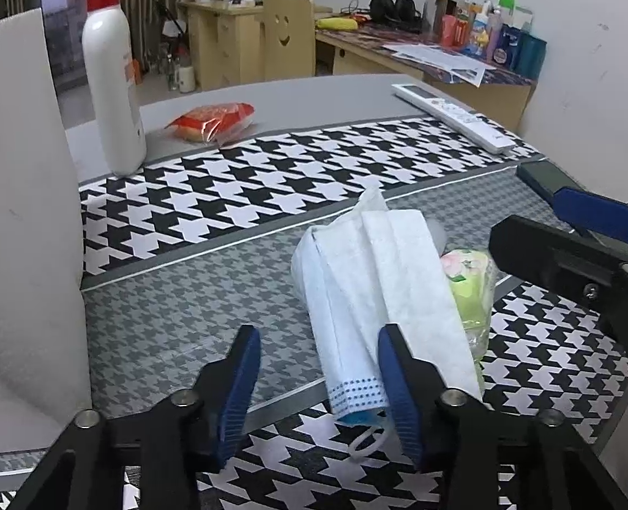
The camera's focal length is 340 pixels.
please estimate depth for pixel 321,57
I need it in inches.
About 35.8in.
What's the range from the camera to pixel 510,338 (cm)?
It's roughly 16.9cm from the lens.
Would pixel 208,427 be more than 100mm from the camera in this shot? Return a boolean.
false
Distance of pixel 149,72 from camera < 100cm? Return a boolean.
false
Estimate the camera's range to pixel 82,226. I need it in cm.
Around 20.7cm.
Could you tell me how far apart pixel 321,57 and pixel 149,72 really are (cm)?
Straight line: 262.7cm.
